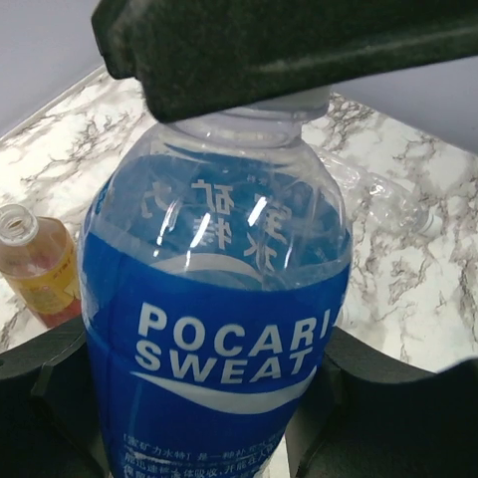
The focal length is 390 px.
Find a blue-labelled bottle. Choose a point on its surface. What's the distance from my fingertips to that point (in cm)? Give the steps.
Where the fingertips would meet: at (203, 293), depth ≈ 14.9 cm
Blue-labelled bottle: at (214, 246), depth ≈ 6.4 cm
Ahead = object depth − fingertip depth = 6.4 − 14.9 = -8.5 cm
Right of the fingertips ≈ 0.6 cm
Down from the fingertips ≈ -1.8 cm
Total distance = √(ahead² + right² + down²) = √((-8.5)² + 0.6² + (-1.8)²) = 8.7 cm
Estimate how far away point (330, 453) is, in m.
0.068
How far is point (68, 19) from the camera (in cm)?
60.7
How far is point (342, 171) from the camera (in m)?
0.593
